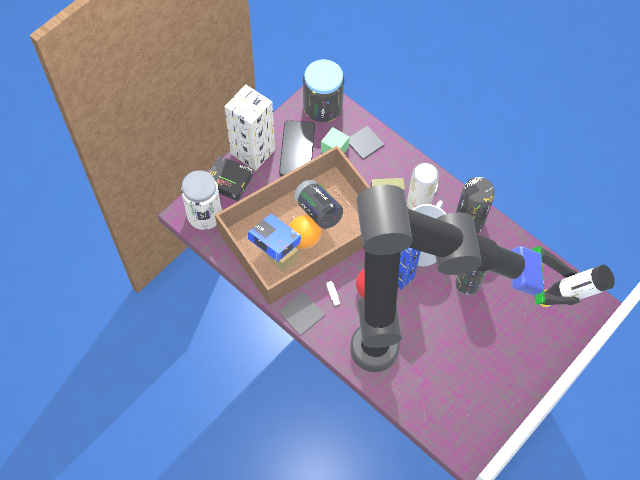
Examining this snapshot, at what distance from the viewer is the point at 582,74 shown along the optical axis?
313.1 cm

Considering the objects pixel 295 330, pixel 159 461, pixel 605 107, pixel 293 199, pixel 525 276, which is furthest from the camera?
pixel 605 107

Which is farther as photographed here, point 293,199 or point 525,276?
point 293,199

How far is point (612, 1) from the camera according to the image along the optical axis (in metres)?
3.267

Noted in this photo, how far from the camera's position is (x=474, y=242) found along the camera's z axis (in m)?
1.538

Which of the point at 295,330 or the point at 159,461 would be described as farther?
the point at 159,461

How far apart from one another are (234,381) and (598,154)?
1.327 metres

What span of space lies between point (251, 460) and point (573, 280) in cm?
118.6

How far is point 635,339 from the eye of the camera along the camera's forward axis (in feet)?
8.949

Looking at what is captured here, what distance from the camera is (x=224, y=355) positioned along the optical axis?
269.2 cm

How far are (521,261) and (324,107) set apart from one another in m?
0.654

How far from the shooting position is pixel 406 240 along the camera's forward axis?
138.1 cm

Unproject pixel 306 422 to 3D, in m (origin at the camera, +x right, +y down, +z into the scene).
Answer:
(-0.037, 0.494, 2.611)

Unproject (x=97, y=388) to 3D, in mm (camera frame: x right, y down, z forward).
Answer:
(-611, 408, 2646)

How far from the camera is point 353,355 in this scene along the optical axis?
1.873 m

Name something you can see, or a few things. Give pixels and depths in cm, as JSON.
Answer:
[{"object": "block", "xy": [335, 140], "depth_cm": 206.9}, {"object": "jar", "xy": [318, 204], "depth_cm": 192.0}]

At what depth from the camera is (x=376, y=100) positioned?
3.077 m

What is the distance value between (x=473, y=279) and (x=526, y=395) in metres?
0.246
